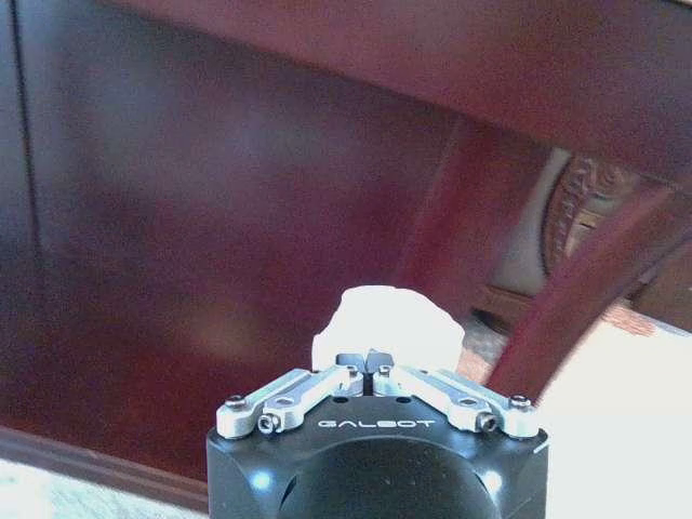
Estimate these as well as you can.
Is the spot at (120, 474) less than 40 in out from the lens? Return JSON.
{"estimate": true}

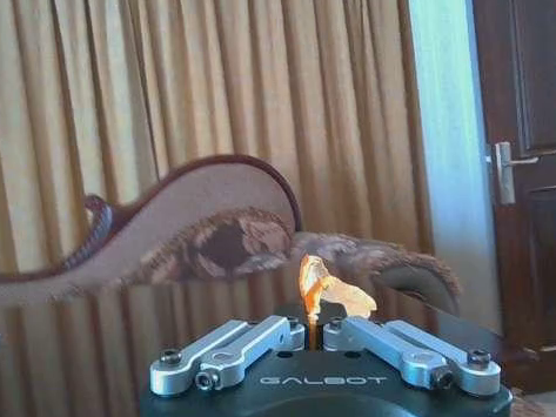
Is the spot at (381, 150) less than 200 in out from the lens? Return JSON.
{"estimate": true}

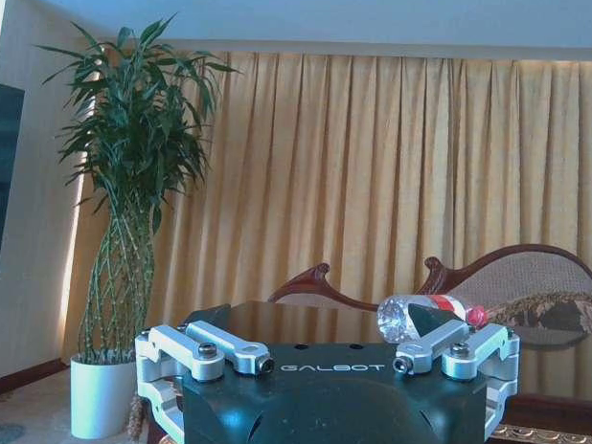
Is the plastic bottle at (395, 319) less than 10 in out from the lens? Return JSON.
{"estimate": false}

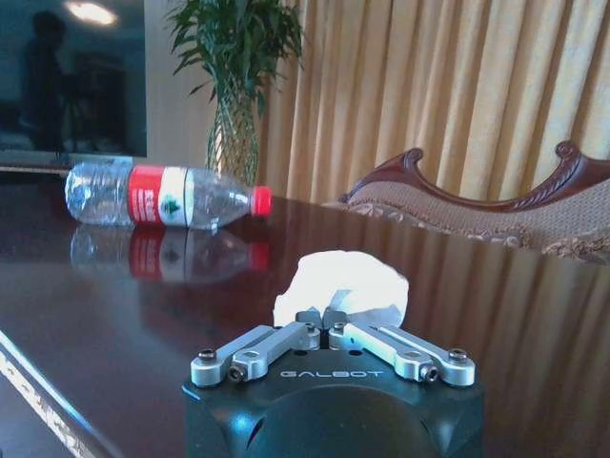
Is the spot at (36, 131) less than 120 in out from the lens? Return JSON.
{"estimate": true}

